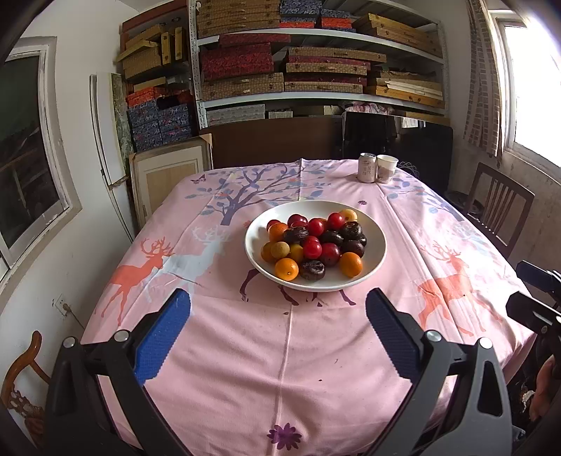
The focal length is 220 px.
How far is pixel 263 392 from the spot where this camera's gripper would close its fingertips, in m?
0.154

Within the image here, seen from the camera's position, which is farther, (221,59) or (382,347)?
(221,59)

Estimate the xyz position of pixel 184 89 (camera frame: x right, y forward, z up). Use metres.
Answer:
(-0.823, 1.473, 1.244)

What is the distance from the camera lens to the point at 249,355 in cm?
23.5

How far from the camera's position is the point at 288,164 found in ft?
2.679

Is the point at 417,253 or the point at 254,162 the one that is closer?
the point at 417,253

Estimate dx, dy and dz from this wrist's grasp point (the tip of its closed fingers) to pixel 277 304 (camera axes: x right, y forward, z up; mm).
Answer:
(1, 175, -74)

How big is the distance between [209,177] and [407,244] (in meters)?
0.693

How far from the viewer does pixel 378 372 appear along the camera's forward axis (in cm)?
19.2

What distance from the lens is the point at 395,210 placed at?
1.648ft

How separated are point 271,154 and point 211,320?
1253 mm

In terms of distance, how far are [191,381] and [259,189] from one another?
0.556 metres

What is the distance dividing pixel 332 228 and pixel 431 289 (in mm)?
210

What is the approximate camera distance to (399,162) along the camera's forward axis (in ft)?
4.263

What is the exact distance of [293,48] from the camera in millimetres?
1063

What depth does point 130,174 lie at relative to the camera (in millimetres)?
1334

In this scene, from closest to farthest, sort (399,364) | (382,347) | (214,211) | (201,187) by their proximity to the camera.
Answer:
(399,364), (382,347), (214,211), (201,187)

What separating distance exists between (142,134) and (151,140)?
97 millimetres

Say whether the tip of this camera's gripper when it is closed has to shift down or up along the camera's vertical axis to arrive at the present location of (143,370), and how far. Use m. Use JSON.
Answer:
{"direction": "down", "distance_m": 0.017}

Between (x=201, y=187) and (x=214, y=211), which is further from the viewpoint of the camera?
(x=201, y=187)

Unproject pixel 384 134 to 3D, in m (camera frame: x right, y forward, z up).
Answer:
(0.717, 1.214, 0.648)

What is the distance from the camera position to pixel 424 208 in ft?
1.594

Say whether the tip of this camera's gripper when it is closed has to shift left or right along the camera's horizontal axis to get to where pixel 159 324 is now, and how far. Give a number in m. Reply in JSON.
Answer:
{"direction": "left", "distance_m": 0.051}

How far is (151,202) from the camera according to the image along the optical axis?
1.374m

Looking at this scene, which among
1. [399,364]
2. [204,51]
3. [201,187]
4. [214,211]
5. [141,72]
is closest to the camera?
[399,364]

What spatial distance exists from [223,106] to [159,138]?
546 millimetres

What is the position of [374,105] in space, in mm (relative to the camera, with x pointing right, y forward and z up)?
(709, 1264, 917)
